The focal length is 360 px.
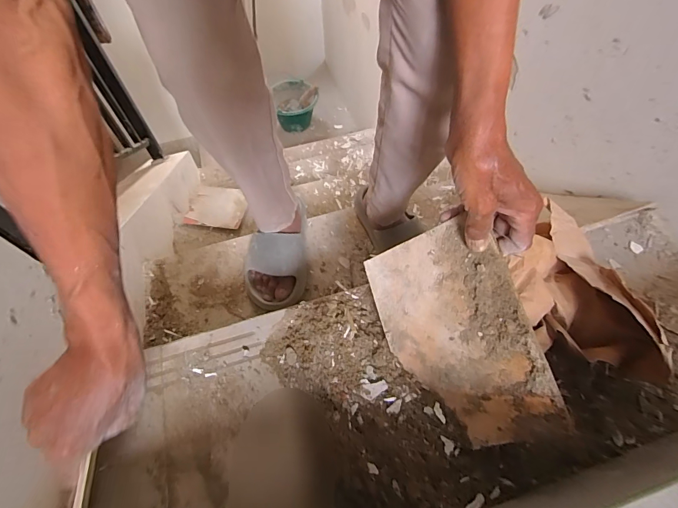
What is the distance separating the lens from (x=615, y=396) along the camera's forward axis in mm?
417

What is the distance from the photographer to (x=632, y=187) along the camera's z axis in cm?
55.3

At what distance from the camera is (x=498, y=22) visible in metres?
0.271

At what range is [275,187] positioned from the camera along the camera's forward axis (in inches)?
22.66

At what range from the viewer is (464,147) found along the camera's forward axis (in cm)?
30.3

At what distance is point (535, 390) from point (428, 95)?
316 mm

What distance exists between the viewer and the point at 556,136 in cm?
66.5

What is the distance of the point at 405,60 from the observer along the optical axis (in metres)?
0.380

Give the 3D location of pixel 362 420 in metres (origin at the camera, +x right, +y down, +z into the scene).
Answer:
(0.025, 0.178, 0.384)

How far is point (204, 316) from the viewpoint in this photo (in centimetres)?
67.8

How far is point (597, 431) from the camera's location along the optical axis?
1.301 ft

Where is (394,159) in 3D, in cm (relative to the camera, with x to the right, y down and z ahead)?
(7.6, -13.1, 49.7)

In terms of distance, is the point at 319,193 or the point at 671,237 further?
the point at 319,193

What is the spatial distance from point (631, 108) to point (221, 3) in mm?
575

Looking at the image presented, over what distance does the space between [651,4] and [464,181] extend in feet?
1.379

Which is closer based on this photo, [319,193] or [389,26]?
[389,26]

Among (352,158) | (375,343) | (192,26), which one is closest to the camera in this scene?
(192,26)

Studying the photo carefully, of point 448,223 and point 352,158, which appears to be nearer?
point 448,223

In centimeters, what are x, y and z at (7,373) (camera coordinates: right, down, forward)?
(-32.1, 11.6, 34.8)

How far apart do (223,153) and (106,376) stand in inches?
10.92

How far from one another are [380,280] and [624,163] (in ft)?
1.457

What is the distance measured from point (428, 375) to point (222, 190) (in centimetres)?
89.4

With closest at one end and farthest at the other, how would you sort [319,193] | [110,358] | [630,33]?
[110,358]
[630,33]
[319,193]
